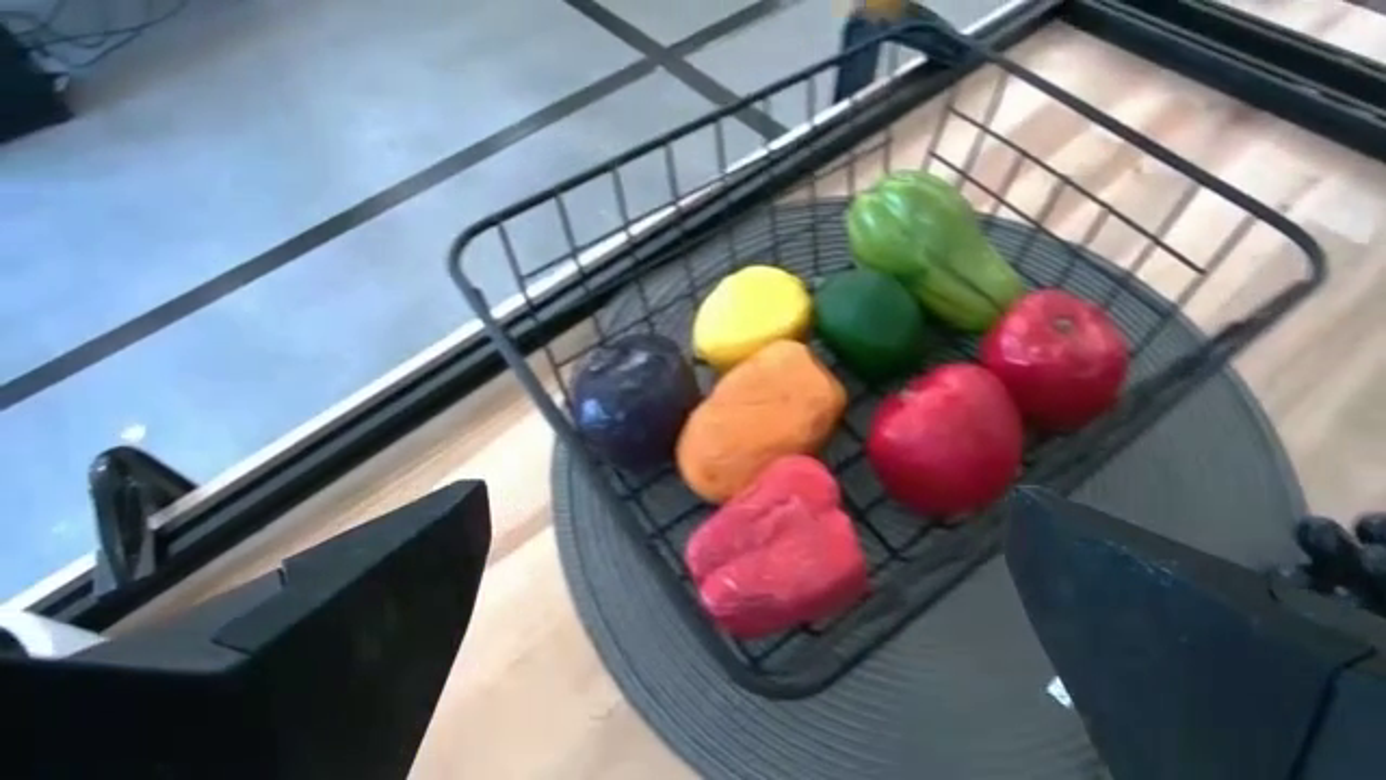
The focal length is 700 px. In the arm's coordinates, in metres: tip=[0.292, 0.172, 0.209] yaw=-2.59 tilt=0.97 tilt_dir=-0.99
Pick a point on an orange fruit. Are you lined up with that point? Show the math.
Orange fruit: at (759, 412)
Spot straight below the gripper: (750, 678)
Offset right in the image ~ 0.011 m
Offset up in the image ~ 0.130 m
Image right, in the arm's axes = (cos(yaw), sin(yaw)) = (cos(-2.59), sin(-2.59)) = (-0.852, -0.524)
Image up, in the arm's axes = (-sin(yaw), cos(yaw)) = (0.524, -0.852)
Move = offset right * image right + offset up * image up = 0.011 * (-0.852, -0.524) + 0.130 * (0.524, -0.852) = (0.059, -0.117) m
New position = tip + move = (0.292, 0.172) + (0.059, -0.117) = (0.351, 0.055) m
Length of the move = sqrt(0.059**2 + (-0.117)**2) = 0.131 m
Lined up (within 0.02 m)? 0.131 >= 0.02, so no
